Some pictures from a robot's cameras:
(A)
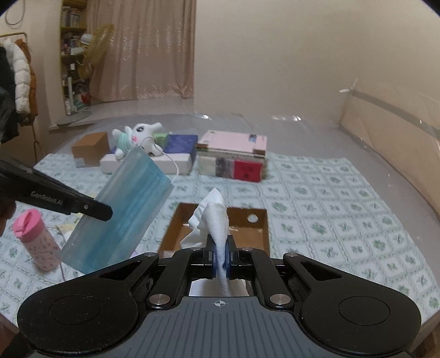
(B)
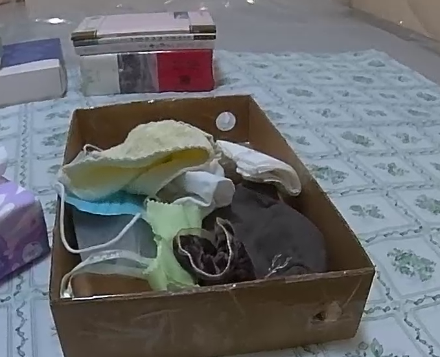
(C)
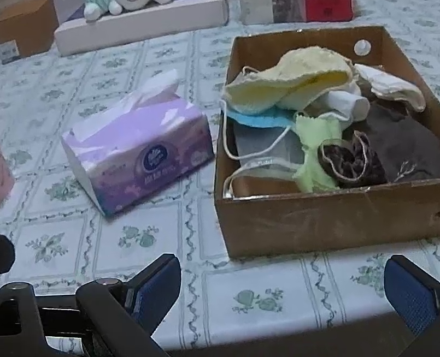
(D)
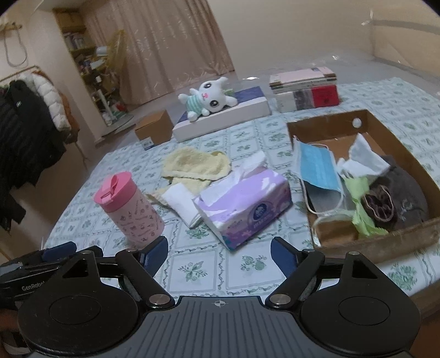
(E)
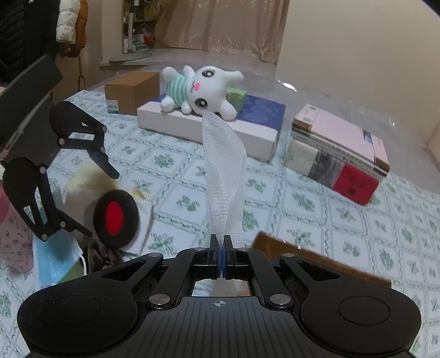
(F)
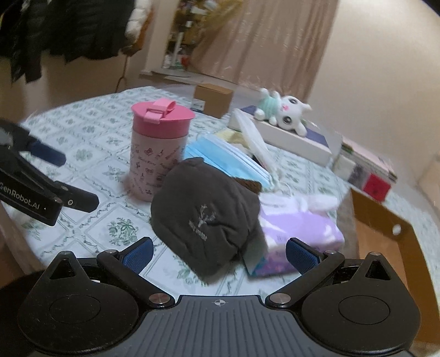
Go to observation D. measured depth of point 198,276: 29.7 cm
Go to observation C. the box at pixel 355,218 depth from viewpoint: 29.2 cm
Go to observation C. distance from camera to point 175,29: 74.8 cm
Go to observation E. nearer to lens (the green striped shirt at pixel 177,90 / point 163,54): the green striped shirt at pixel 177,90
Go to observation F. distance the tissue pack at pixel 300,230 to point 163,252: 16.1 cm
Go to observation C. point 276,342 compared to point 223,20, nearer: point 276,342
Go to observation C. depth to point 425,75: 51.8 cm
